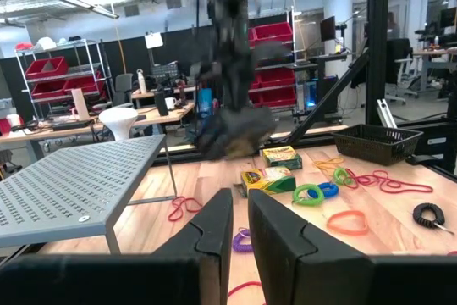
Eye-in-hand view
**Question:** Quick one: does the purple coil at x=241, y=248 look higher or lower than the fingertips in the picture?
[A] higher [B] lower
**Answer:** B

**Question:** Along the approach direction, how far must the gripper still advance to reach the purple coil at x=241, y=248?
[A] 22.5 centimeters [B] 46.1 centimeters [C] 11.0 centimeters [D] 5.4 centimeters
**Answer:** A

